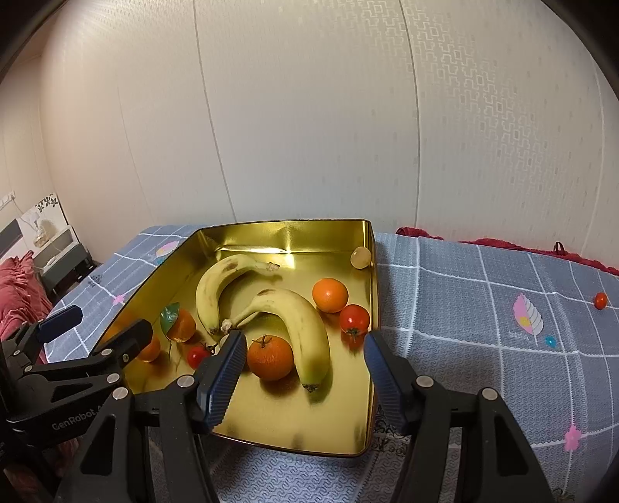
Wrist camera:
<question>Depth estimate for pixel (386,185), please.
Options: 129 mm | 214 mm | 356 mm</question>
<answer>356 mm</answer>
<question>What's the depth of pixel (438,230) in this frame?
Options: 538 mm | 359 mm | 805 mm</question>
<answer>359 mm</answer>
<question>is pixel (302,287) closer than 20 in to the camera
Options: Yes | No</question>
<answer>Yes</answer>
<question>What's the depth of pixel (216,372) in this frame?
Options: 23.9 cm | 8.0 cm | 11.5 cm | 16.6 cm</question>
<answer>8.0 cm</answer>
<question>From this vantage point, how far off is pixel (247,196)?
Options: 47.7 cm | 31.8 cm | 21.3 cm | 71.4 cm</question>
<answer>47.7 cm</answer>
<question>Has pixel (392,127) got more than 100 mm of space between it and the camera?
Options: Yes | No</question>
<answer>Yes</answer>
